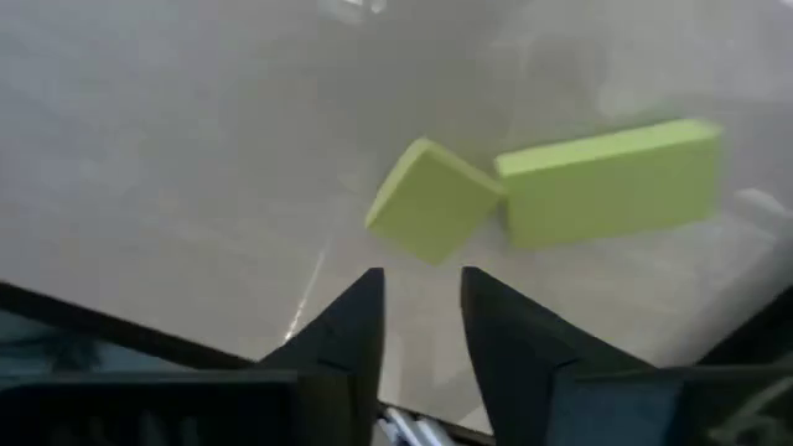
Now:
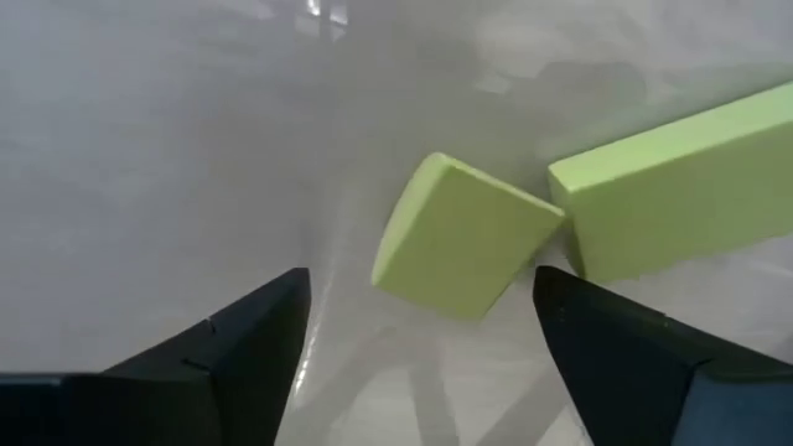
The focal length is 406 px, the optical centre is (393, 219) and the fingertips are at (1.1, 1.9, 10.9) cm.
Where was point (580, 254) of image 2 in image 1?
[510, 225]
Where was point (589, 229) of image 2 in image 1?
[518, 207]
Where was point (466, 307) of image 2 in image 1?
[431, 255]
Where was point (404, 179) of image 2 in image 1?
[399, 150]
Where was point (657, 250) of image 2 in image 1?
[569, 228]
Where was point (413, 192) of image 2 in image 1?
[400, 166]
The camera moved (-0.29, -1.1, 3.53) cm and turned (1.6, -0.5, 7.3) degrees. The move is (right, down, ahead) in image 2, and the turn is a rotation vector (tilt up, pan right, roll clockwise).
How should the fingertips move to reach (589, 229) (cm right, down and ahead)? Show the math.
Same point in image 1: (518, 207)
Lens distortion: small
With the camera's turn undone = (518, 207) rotated by (-1.6, 0.5, -7.3) degrees = (520, 202)
Shift in x = 520 - 589 = -69 px
Pixels from centre = 520 - 393 = 127 px
Depth = (focal length × move right - pixels from centre × move ahead) / shift = (406 × (-0.29) - 127 × 3.53) / (-69) = (-117.74 - 448.31) / (-69) = -566.05 / (-69) = 8.2 cm
Right of the camera = (x - centre x) × depth / focal length = (589 - 393) × 8.2 / 406 = 4.0 cm
Down from the camera = (y - centre y) × depth / focal length = (229 - 219) × 8.2 / 406 = 0.2 cm
Offset = (right, down, depth) - fingertips = (4.0, 0.2, 8.2) - (1.1, 1.9, 10.9) = (2.9, -1.7, -2.7) cm
Would closing now pinch that exact spot? no
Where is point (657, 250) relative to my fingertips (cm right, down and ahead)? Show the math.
Same point in image 1: (569, 228)
Lens distortion: small
With the camera's turn undone = (569, 228) rotated by (-1.6, 0.5, -7.3) degrees = (574, 217)
Shift in x = 574 - 657 = -83 px
Pixels from centre = 574 - 393 = 181 px
Depth = (focal length × move right - pixels from centre × move ahead) / shift = (406 × (-0.29) - 181 × 3.53) / (-83) = (-117.74 - 638.93) / (-83) = -756.67 / (-83) = 9.1 cm
Right of the camera = (x - centre x) × depth / focal length = (657 - 393) × 9.1 / 406 = 5.9 cm
Down from the camera = (y - centre y) × depth / focal length = (250 - 219) × 9.1 / 406 = 0.7 cm
Offset = (right, down, depth) - fingertips = (5.9, 0.7, 9.1) - (1.1, 1.9, 10.9) = (4.8, -1.2, -1.8) cm
Would closing now pinch that exact spot? maybe
